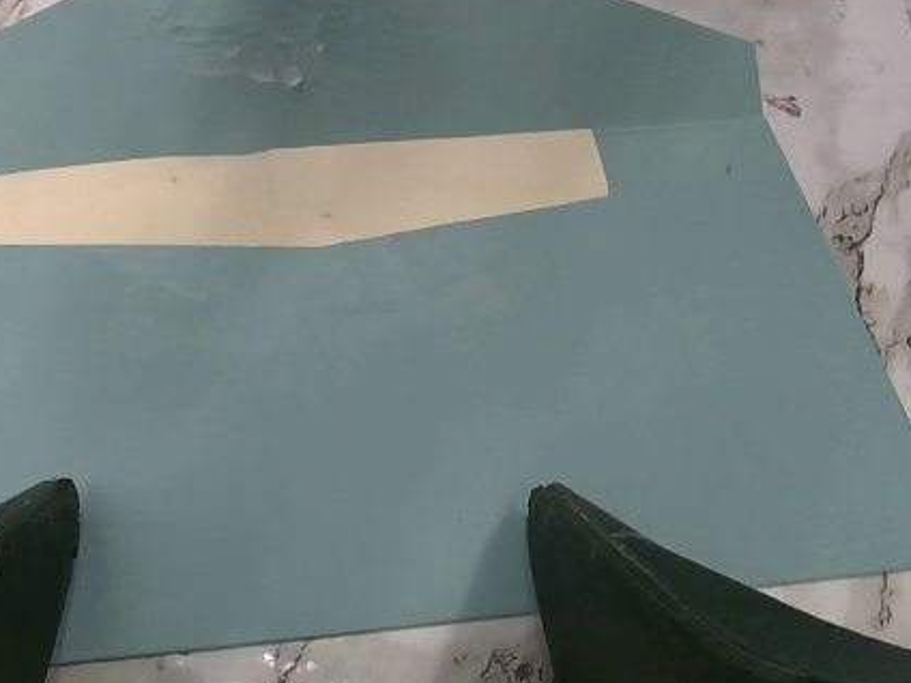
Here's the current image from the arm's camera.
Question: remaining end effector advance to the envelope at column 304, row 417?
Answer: ~2.0 cm

